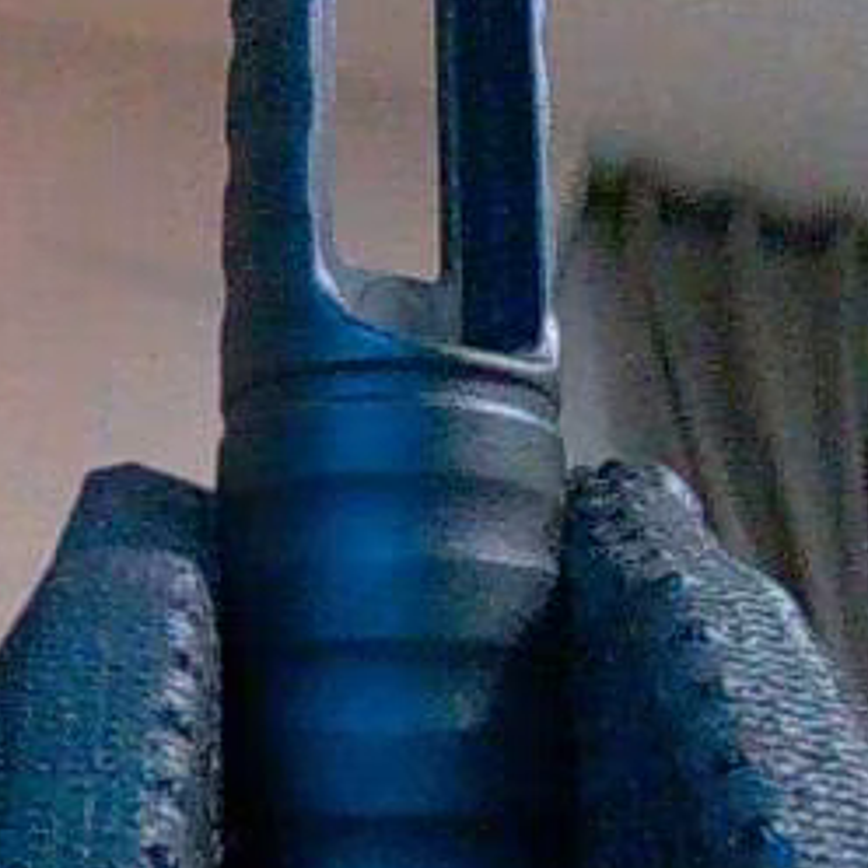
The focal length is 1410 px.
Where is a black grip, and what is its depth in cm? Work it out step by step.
Location: (393, 481)
Opposite edges: (225, 436), (554, 429)
Size in the image = √((554 − 225)² + (436 − 429)²) = 329 px
True size ≈ 2.0 cm
Distance from the camera = focal length × true size / size in the image = 1410 × 2.0 / 329 = 8.6 cm
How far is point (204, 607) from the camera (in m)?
0.08
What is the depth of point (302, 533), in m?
0.08
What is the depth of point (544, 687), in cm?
8.3
